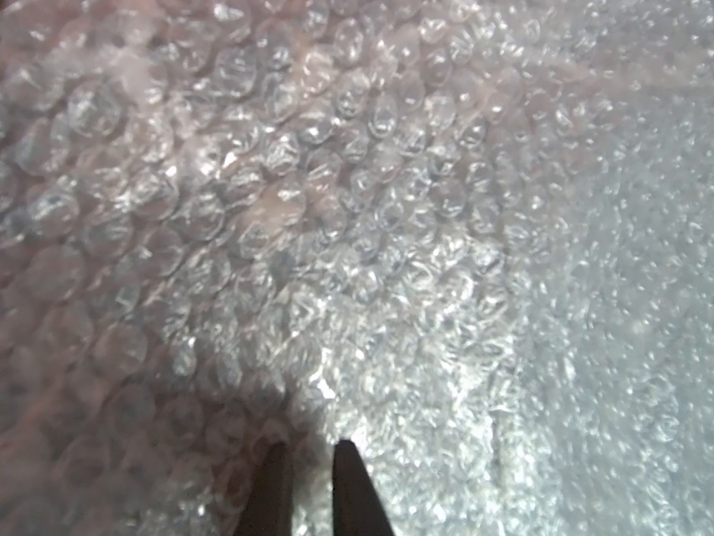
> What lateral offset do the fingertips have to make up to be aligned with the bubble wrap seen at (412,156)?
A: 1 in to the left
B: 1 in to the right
B
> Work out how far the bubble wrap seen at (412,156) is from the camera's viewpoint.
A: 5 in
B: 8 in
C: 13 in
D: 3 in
A
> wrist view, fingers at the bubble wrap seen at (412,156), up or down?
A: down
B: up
B
